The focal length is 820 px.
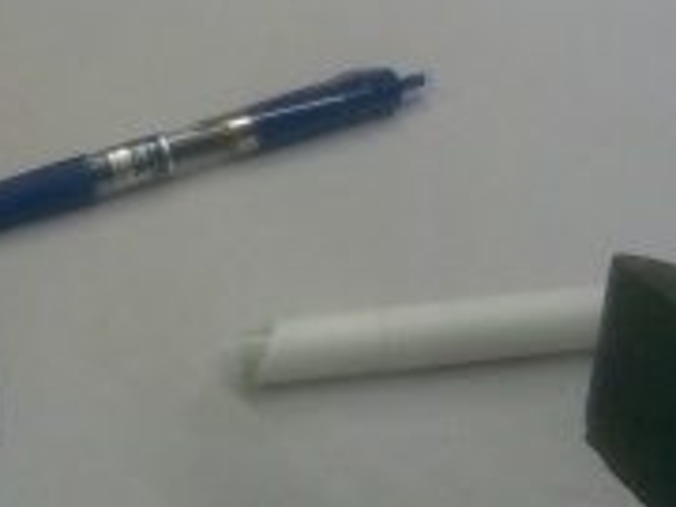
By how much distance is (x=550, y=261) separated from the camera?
0.648ft

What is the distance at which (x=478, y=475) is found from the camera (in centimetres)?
16.1

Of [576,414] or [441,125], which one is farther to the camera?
[441,125]

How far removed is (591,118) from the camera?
0.233m

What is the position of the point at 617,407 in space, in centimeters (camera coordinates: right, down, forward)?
(3.1, 1.7, 9.9)

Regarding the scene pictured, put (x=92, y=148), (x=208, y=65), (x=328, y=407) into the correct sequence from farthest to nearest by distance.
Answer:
(x=208, y=65)
(x=92, y=148)
(x=328, y=407)

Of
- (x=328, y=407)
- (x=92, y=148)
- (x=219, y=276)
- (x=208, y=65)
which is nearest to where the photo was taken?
(x=328, y=407)

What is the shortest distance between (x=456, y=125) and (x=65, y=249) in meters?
0.109

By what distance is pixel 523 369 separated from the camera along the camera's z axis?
6.98 inches

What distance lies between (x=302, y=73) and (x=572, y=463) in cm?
13.4

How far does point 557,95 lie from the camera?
0.784ft

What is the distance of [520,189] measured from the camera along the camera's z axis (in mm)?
213

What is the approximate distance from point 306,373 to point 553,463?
50 millimetres

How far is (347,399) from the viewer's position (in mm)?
169

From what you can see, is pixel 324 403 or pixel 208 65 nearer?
pixel 324 403

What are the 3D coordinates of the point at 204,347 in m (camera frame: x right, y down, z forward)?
(-0.029, 0.020, 0.176)

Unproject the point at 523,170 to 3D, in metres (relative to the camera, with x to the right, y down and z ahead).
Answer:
(0.046, -0.021, 0.218)

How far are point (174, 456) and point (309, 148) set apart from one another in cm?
9.5

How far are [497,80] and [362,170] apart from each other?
0.056 m

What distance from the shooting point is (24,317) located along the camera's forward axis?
17.8cm

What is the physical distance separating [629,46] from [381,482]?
0.162m

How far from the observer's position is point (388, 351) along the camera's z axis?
0.170 metres

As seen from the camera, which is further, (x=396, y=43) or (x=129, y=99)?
(x=396, y=43)
